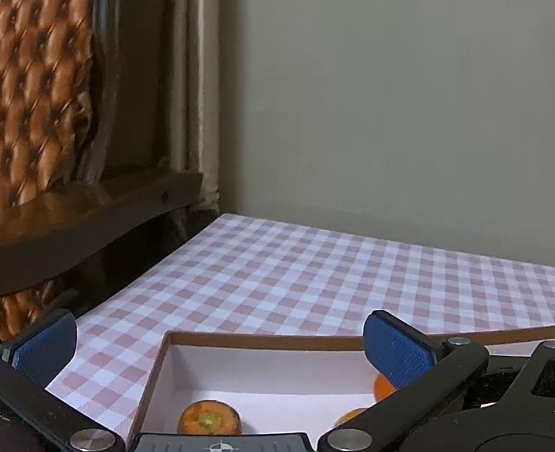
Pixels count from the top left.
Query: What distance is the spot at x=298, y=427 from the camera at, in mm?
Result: 239 millimeters.
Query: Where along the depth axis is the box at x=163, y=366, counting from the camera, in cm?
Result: Its depth is about 23.4 centimeters.
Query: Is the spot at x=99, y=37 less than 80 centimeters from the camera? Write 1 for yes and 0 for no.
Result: 1
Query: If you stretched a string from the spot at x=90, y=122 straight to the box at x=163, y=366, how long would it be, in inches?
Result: About 13.2 inches, straight-line.
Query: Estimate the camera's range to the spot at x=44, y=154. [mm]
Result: Its depth is about 459 millimeters.
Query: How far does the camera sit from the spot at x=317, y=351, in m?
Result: It's about 0.257 meters away.
